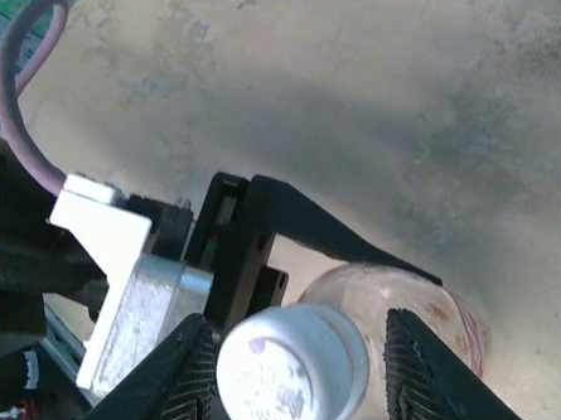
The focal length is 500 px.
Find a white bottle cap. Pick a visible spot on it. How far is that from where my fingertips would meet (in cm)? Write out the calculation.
Where the fingertips would meet: at (299, 337), depth ≈ 9.6 cm
White bottle cap: at (293, 373), depth ≈ 10.9 cm
Ahead = object depth - fingertip depth = 10.9 - 9.6 = 1.3 cm
Right of the fingertips ≈ -0.1 cm
Down from the fingertips ≈ 1.3 cm
Straight-line distance = sqrt(ahead^2 + right^2 + down^2) = sqrt(1.3^2 + (-0.1)^2 + 1.3^2) = 1.8 cm
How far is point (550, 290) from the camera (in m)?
0.319
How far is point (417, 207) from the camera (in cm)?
37.1
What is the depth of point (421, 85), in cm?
39.6
